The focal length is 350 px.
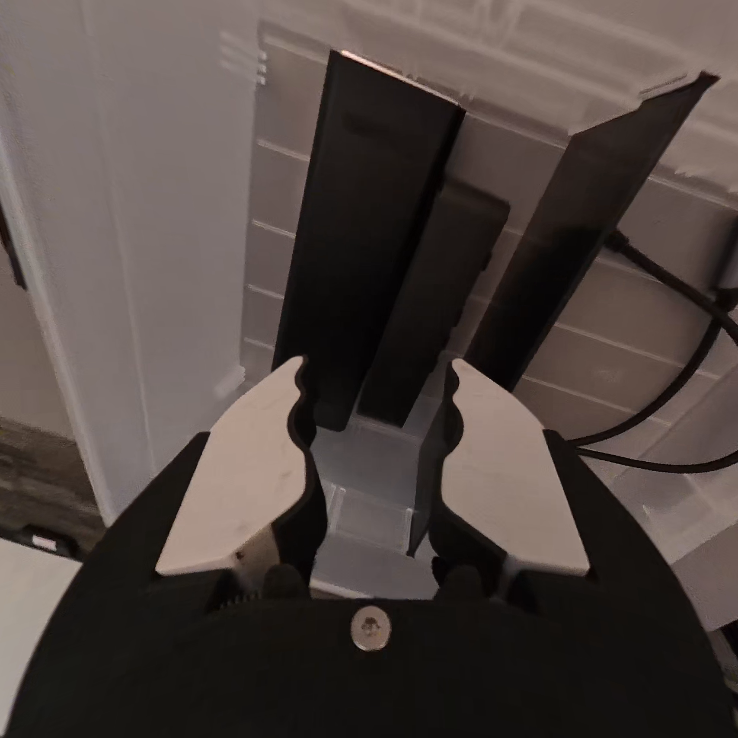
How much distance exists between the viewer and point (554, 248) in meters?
0.121

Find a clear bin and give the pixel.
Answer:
(640, 375)

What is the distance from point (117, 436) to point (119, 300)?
0.184 feet

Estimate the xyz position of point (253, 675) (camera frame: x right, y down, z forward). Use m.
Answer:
(-0.015, 0.040, 0.044)

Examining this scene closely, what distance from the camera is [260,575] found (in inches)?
2.57

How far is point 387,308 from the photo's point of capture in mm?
160

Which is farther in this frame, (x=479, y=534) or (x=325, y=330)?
(x=325, y=330)

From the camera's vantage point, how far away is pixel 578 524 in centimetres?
6.5

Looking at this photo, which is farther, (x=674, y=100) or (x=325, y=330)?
(x=325, y=330)

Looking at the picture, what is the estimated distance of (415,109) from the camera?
12.5 centimetres

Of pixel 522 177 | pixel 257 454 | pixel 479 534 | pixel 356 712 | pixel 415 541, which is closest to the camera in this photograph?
pixel 356 712

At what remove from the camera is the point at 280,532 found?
6.7cm

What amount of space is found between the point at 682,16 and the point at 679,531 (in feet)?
0.718

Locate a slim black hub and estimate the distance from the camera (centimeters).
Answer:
(434, 303), 13.4 centimeters

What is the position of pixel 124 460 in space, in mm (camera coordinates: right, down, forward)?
(-104, 40, 152)

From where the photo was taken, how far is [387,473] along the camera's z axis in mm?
224

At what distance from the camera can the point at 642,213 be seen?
150mm

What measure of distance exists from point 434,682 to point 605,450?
22.2 centimetres

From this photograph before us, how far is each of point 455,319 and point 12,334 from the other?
30.2cm
